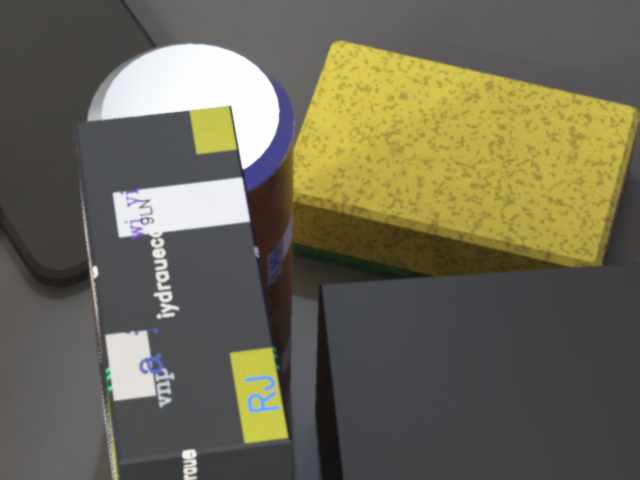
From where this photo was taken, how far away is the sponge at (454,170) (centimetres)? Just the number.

75.8

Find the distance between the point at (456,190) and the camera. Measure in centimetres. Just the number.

75.3

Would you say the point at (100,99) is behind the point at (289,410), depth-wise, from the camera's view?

No.

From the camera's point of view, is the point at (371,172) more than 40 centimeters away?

Yes.

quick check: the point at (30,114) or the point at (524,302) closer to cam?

point at (524,302)

